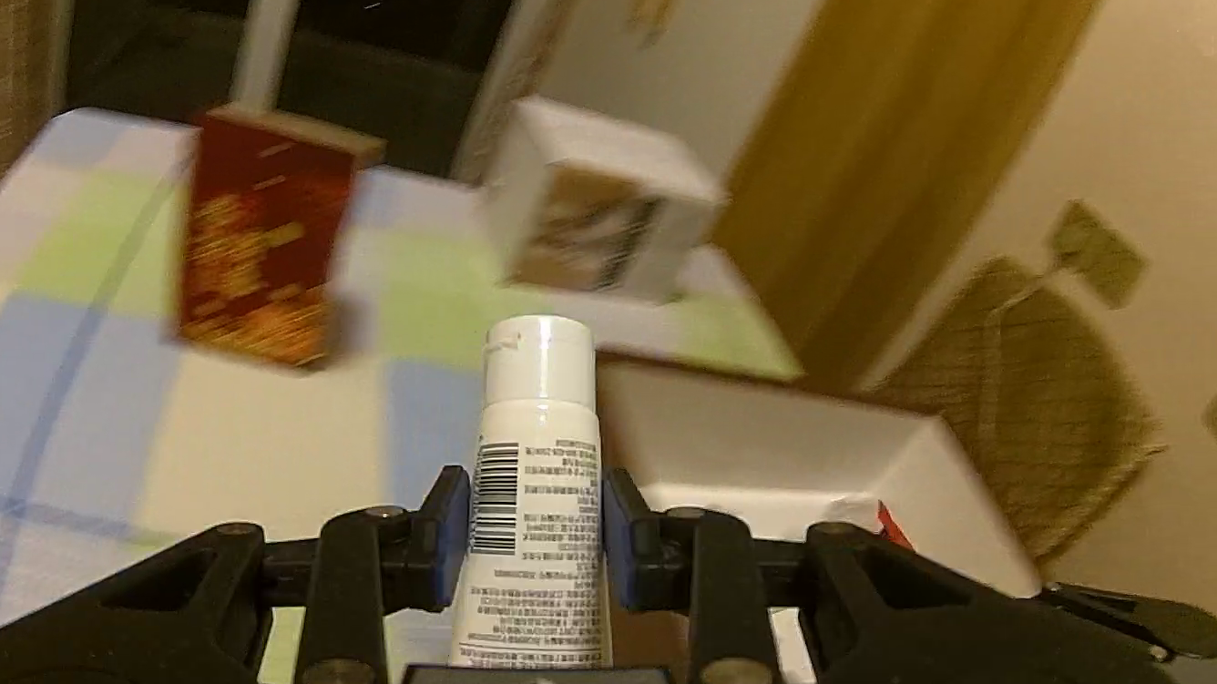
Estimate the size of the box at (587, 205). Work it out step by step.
Actual span ~ 21.9 cm
Edges: (488, 178), (704, 238)
Span in pixels = sqrt((704 - 488)**2 + (238 - 178)**2) = 224 px
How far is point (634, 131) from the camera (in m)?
0.680
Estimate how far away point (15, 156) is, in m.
1.225
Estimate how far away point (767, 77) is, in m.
0.770
